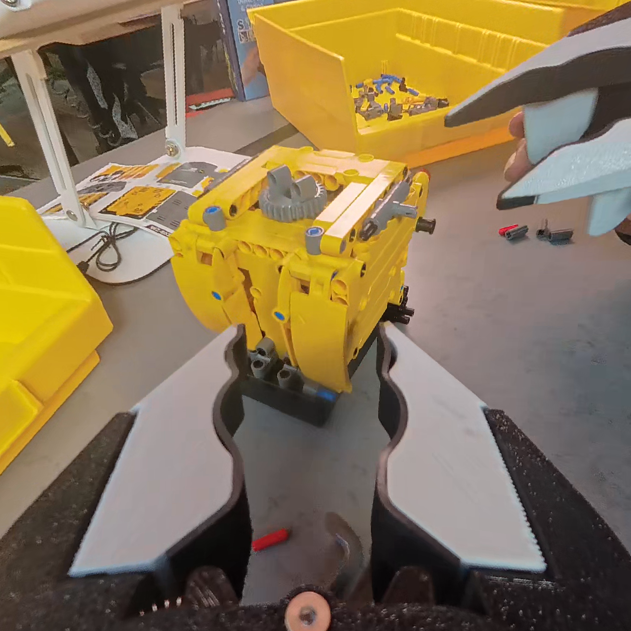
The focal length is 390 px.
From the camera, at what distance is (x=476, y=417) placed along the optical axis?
0.09 meters

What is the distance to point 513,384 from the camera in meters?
0.21

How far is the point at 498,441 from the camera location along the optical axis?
82 millimetres

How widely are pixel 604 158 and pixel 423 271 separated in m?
0.14

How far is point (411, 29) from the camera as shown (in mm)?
563

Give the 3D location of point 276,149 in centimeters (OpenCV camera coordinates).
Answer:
(-1.9, -8.0, 21.1)

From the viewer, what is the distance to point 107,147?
1.75 metres

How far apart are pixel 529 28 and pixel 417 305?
1.057 ft

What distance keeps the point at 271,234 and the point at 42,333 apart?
0.438 feet

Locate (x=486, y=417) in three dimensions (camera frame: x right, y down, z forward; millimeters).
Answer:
(40, 25, 89)

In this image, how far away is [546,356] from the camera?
22.7cm

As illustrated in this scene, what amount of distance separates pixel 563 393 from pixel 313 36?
545mm

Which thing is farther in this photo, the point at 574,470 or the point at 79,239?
the point at 79,239

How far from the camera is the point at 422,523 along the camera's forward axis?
0.209 feet

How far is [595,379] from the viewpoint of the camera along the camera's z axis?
0.21 m

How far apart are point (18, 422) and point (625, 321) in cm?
34.3

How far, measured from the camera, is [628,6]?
20.7cm

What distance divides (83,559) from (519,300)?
0.27 m

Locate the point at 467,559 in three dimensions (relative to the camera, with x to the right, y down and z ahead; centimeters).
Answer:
(2.5, 3.9, 5.8)
